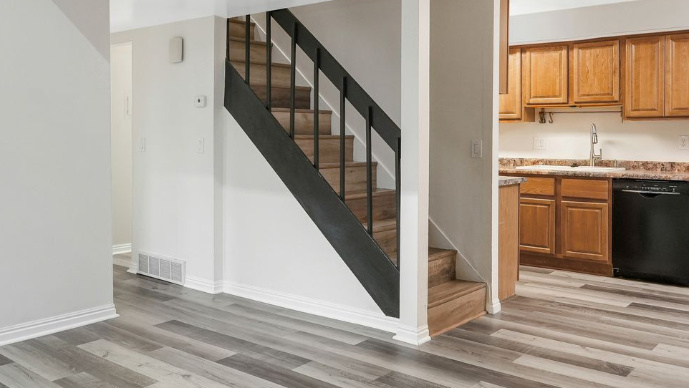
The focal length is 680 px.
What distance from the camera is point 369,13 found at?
18.0ft

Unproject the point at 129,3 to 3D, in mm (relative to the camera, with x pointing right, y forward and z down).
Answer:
(-1517, 4543, -1338)

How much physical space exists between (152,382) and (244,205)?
75.7 inches

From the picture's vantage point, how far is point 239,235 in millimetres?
5185

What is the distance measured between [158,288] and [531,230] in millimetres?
3527

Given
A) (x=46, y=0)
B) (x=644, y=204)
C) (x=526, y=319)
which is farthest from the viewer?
(x=644, y=204)

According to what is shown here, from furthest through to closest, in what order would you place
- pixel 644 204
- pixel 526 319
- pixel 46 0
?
pixel 644 204 → pixel 526 319 → pixel 46 0

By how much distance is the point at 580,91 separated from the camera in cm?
669

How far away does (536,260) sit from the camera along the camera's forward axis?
6757 millimetres

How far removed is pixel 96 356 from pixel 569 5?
16.7 ft

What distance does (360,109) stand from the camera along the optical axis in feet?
16.3

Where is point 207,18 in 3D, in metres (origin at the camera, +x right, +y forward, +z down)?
(-1.06, 5.03, -1.36)

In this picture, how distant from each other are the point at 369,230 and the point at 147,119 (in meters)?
2.32

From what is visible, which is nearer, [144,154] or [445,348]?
[445,348]

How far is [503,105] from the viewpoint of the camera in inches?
282

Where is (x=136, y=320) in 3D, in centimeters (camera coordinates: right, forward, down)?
(-139, 447, 83)

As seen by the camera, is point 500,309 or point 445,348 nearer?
point 445,348

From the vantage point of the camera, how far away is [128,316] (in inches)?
179

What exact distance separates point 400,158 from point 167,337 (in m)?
1.80

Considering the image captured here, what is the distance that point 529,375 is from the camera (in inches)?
147

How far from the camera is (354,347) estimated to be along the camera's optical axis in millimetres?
4095

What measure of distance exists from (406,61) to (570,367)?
1.95m

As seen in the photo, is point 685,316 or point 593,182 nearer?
point 685,316
